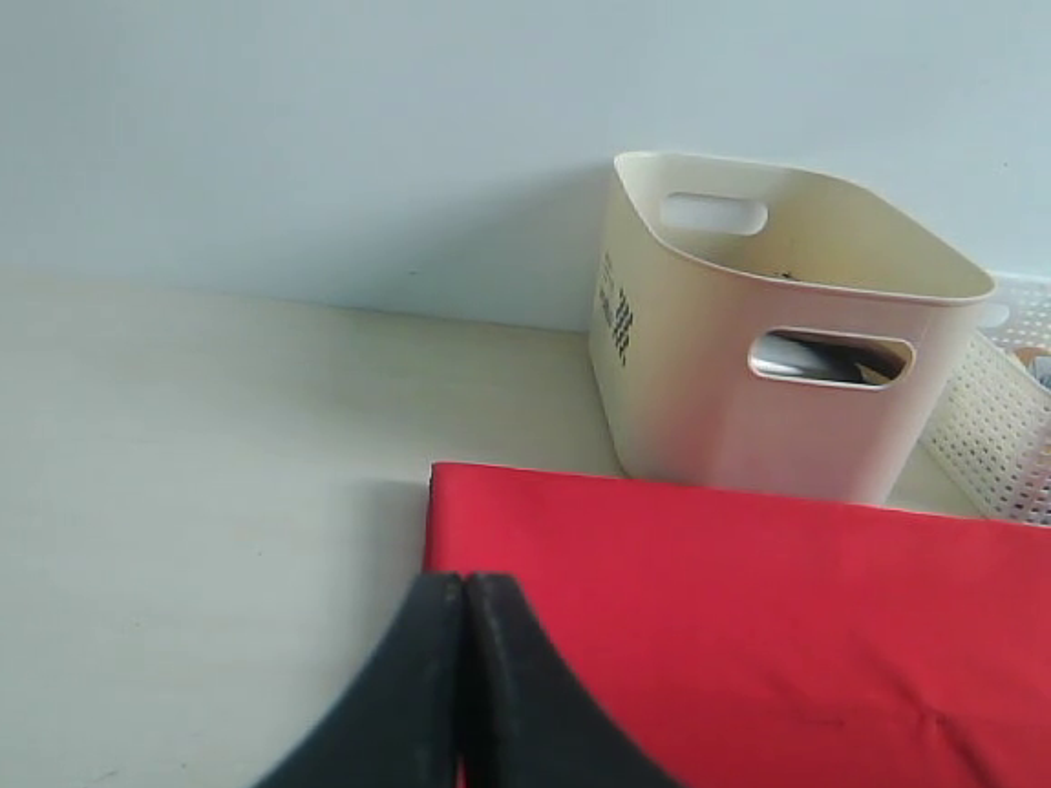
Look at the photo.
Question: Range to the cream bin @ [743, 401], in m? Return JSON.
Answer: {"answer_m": 0.462}

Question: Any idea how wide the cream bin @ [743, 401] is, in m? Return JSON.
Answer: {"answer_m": 0.226}

